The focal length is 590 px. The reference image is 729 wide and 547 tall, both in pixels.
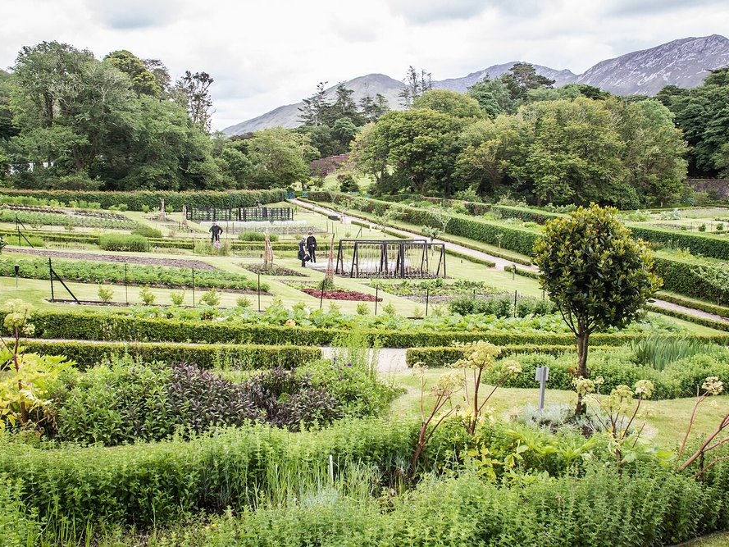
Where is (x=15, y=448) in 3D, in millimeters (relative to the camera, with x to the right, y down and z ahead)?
(-3332, 1667, 5716)

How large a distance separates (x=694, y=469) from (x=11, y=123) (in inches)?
2525

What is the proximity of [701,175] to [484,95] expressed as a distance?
89.3 ft

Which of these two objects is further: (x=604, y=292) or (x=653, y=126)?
(x=653, y=126)

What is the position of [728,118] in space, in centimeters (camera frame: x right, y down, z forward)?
(3750, -1596, 5988)

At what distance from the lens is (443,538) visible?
4.40m

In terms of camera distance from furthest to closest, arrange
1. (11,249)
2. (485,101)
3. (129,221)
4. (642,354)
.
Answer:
(485,101)
(129,221)
(11,249)
(642,354)

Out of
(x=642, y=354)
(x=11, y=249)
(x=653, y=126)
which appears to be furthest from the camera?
(x=653, y=126)

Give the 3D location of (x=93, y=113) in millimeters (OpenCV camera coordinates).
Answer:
(-22980, -13589, 50735)

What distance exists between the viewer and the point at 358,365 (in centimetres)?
883

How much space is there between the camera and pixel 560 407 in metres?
7.97

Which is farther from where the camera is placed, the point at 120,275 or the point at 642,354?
the point at 120,275

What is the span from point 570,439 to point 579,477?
529mm

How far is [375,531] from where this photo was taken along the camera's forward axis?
4.41 m

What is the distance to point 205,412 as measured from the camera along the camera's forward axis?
7.21m

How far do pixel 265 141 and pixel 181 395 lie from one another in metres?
63.2

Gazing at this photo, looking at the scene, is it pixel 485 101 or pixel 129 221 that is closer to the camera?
pixel 129 221

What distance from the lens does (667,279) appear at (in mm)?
22301

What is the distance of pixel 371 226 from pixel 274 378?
32.7 meters

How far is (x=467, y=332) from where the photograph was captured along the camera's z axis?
12.9m

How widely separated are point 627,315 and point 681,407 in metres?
2.24

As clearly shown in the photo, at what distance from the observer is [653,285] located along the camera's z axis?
7953 millimetres

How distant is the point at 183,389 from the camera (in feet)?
24.7
